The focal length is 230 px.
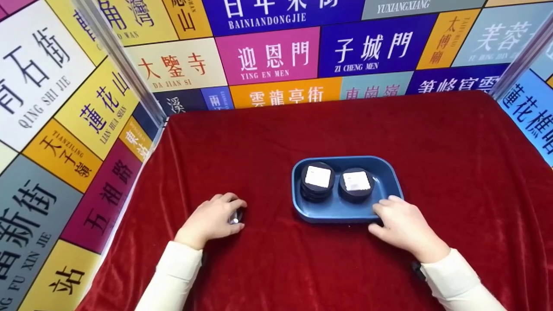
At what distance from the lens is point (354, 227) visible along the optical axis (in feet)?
1.761

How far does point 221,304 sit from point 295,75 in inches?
26.56

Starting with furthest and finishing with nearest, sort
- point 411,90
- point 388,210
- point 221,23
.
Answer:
point 411,90, point 221,23, point 388,210

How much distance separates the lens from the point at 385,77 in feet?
2.512

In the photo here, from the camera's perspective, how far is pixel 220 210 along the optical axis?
1.622 ft

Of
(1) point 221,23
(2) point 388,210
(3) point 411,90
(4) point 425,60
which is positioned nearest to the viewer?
(2) point 388,210

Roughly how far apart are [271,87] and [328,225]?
1.658 ft

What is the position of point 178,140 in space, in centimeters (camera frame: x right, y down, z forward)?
(-31.7, -6.4, 78.0)

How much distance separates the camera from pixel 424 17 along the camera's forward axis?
24.32 inches

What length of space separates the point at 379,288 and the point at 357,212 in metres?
0.158

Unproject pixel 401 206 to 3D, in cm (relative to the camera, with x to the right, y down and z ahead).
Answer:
(26.8, 9.6, 46.6)

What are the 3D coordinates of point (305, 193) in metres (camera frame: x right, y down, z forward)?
(0.090, 0.088, 0.584)

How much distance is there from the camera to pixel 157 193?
658mm

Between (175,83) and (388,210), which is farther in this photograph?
(175,83)

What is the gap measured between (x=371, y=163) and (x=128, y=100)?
770mm

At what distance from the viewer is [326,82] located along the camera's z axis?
0.785 metres

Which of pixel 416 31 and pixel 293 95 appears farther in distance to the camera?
pixel 293 95

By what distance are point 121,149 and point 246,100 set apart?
44.1 centimetres

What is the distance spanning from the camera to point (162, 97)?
0.840m

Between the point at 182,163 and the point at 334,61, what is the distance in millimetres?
574

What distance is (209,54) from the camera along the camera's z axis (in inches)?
28.04

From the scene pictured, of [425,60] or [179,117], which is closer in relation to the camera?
[425,60]

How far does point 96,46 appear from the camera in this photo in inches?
25.04
